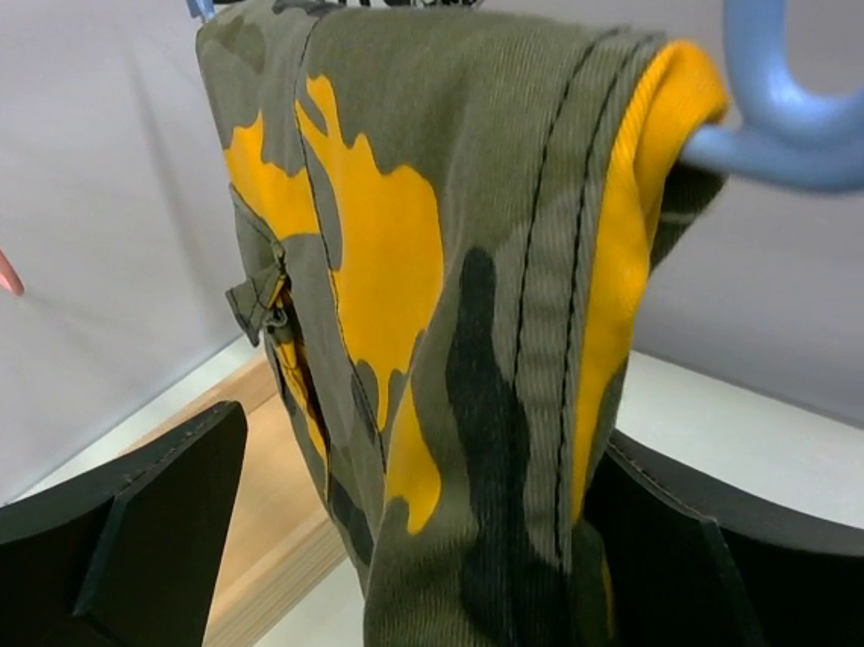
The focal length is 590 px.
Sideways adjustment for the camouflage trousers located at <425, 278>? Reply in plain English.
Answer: The sideways correction needed to align the end effector with the camouflage trousers located at <425, 278> is 0.6 cm to the right.
